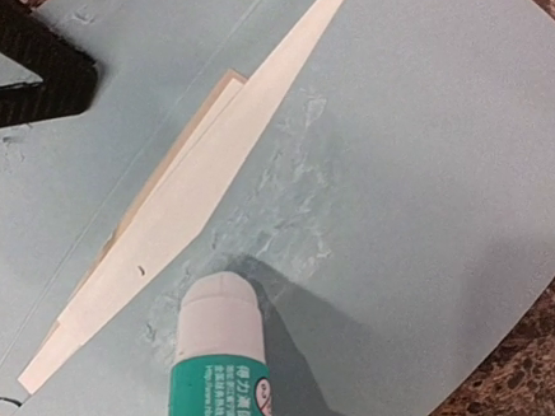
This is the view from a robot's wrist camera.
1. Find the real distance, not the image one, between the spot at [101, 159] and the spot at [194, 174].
Looks like 1.2 inches.
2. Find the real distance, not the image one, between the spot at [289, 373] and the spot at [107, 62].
Looks like 4.1 inches.
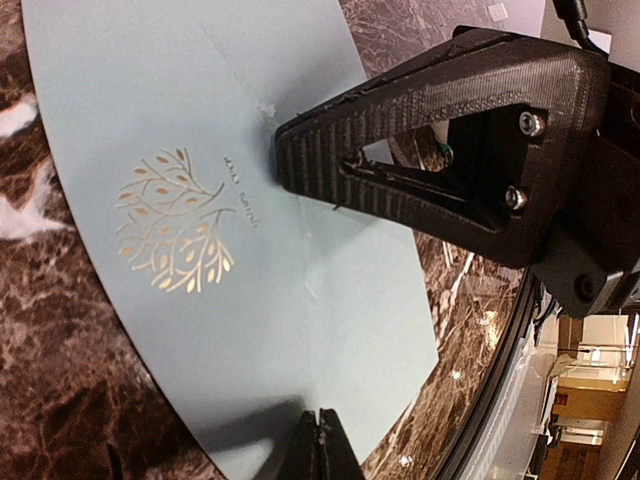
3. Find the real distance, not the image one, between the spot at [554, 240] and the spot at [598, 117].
Looks like 1.5 inches.
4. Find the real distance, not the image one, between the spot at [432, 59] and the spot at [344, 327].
Looks like 3.3 inches.
